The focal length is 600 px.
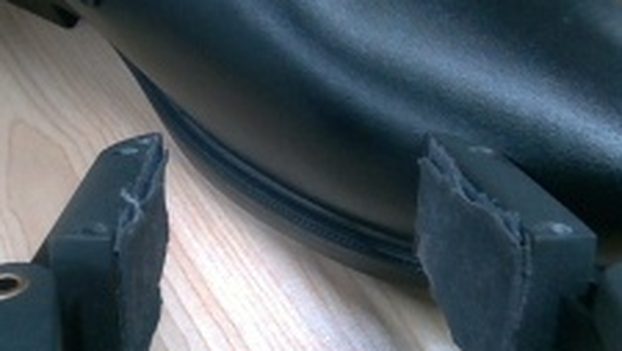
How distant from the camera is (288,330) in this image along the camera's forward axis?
14.7 centimetres

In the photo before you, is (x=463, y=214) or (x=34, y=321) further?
(x=463, y=214)

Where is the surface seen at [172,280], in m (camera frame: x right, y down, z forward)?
(-0.037, 0.028, 0.157)

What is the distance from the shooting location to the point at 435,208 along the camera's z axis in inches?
3.48

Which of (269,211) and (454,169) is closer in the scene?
(454,169)

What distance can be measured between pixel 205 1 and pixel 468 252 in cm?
7.5

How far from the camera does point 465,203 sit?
0.08 meters

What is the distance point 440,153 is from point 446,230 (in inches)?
0.43

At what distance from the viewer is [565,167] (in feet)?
0.29

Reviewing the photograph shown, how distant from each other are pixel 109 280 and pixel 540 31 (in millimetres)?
72

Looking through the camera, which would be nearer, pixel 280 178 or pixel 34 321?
pixel 34 321

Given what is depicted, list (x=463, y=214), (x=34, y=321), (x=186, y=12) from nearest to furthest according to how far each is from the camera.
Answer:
(x=34, y=321), (x=463, y=214), (x=186, y=12)

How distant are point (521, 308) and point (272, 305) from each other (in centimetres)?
8.5

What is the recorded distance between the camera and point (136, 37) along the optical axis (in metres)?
0.14

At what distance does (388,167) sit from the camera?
0.10 metres

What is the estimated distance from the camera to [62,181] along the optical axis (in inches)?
6.97

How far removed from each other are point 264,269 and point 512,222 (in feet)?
0.30

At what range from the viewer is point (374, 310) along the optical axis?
0.15 meters

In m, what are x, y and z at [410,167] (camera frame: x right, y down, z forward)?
(0.015, -0.001, 0.095)

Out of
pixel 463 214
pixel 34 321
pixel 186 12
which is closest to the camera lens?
pixel 34 321

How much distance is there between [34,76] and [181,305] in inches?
4.14

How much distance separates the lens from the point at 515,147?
3.52 inches

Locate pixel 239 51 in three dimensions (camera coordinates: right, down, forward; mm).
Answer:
(-15, -26, 122)
